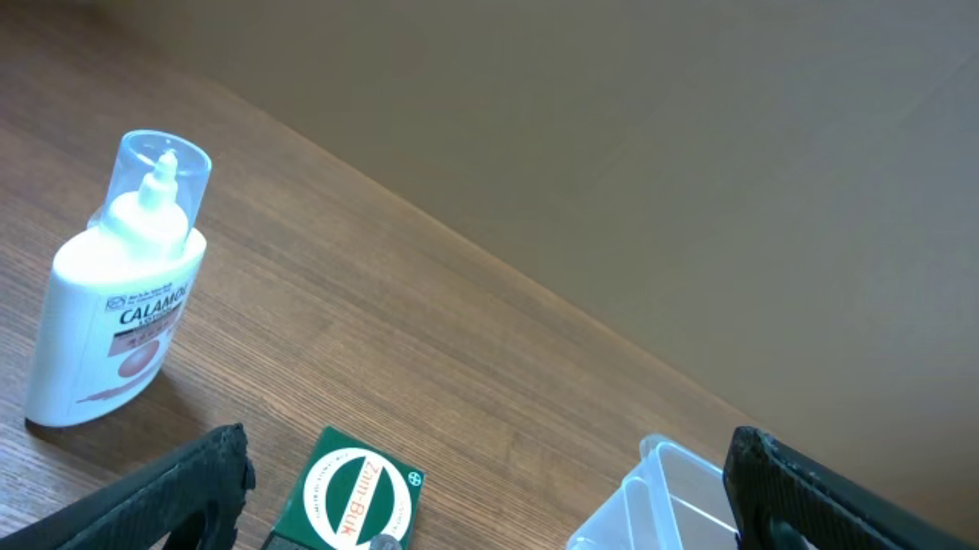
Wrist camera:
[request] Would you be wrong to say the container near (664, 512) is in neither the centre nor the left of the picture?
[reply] no
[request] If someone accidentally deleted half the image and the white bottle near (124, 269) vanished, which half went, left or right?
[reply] left
